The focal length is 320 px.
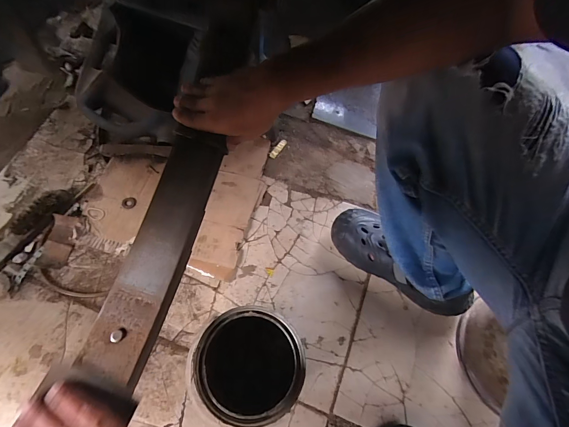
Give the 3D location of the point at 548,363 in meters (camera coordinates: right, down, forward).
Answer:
(0.263, 0.150, 0.337)

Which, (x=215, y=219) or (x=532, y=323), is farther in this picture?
(x=215, y=219)

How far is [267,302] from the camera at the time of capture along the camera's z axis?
626 millimetres

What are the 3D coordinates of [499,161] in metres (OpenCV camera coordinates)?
(0.213, -0.051, 0.333)

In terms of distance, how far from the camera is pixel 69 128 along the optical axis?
722mm

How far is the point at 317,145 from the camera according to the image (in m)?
0.798

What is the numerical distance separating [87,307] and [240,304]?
0.286 m

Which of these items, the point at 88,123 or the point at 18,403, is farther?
the point at 88,123

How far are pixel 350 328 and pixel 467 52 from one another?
1.580ft

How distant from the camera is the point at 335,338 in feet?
1.988

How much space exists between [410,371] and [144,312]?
48.3 cm

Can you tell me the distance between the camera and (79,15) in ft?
2.213

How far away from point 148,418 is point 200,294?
21.8 cm

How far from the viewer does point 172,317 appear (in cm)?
59.6

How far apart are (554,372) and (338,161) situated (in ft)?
1.819

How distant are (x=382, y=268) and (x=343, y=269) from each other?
0.079m

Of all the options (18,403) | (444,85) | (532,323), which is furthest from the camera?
(18,403)

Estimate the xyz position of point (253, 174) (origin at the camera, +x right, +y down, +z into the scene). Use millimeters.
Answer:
(-73, -90, 751)

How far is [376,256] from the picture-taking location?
62.0 cm

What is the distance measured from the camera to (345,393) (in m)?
0.571

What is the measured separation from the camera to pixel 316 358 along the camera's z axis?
0.591m

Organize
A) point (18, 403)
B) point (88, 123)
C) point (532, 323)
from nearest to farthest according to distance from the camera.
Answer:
point (532, 323), point (18, 403), point (88, 123)

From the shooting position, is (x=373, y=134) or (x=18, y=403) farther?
(x=373, y=134)
